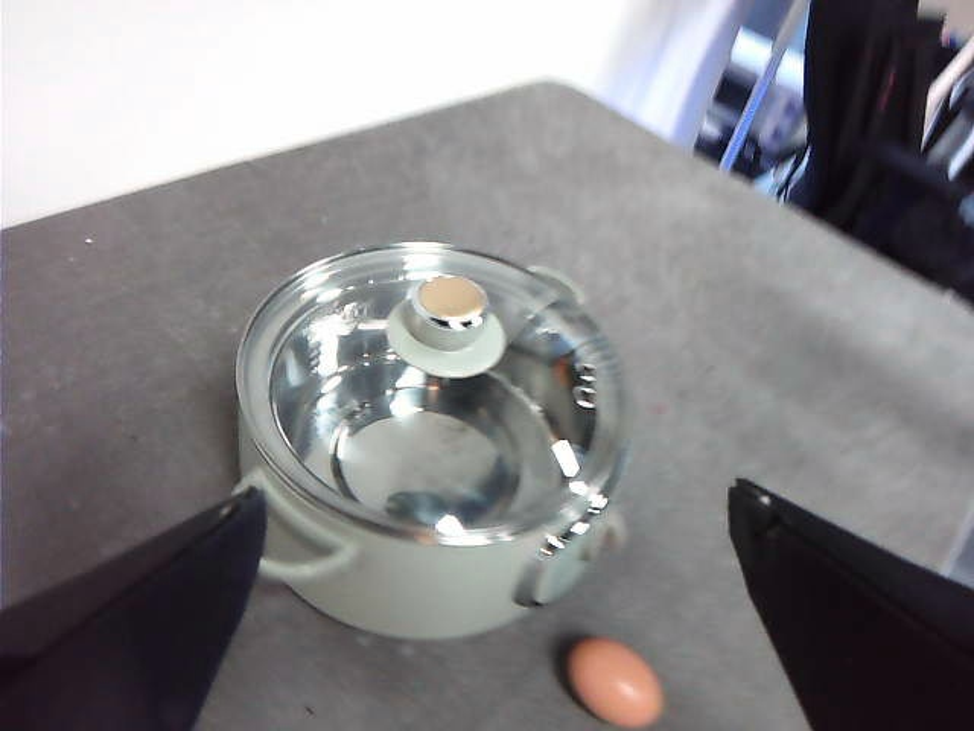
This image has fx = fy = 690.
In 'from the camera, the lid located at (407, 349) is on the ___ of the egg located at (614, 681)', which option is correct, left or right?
Left
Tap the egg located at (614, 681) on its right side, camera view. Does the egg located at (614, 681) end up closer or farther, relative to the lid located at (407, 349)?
Closer
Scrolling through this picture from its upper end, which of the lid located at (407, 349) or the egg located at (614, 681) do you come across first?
The lid
